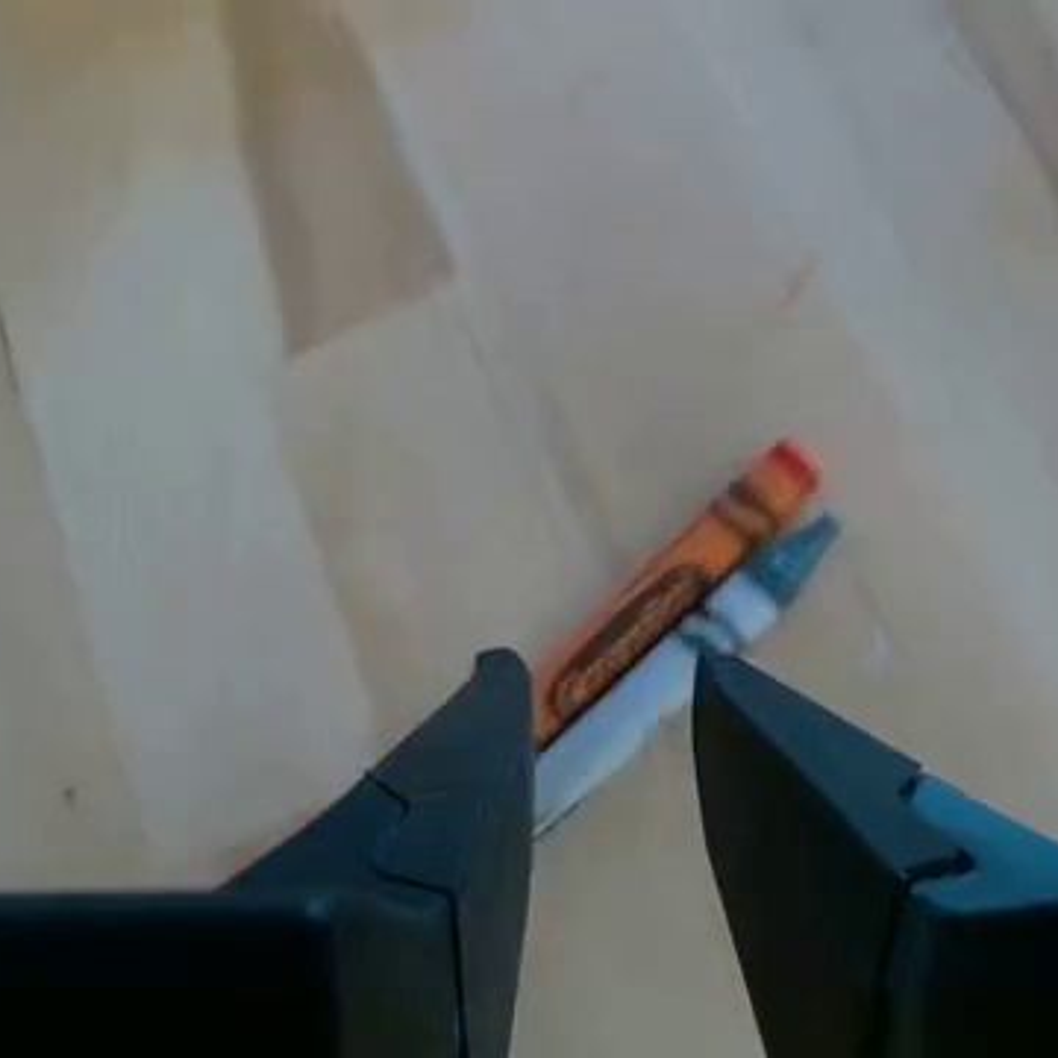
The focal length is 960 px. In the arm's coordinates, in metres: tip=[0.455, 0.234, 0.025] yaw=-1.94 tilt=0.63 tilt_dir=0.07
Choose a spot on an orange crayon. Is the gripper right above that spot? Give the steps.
Orange crayon: pixel (762, 501)
Spot straight below the gripper: (661, 697)
Error right in the image ≈ 0.015 m
Error up in the image ≈ 0.026 m
Image right, in the arm's axes = (cos(yaw), sin(yaw)) = (cos(-1.94), sin(-1.94)) = (-0.361, -0.933)
Image up, in the arm's axes = (-sin(yaw), cos(yaw)) = (0.933, -0.361)
Move = error right · image right + error up · image up = 0.015 · (-0.361, -0.933) + 0.026 · (0.933, -0.361) = (0.019, -0.023) m
New position = tip + move = (0.455, 0.234) + (0.019, -0.023) = (0.474, 0.211) m
Length of the move = √(0.019² + (-0.023)²) = 0.030 m
Lined up (within 0.02 m)? 0.030 ≥ 0.02, so no
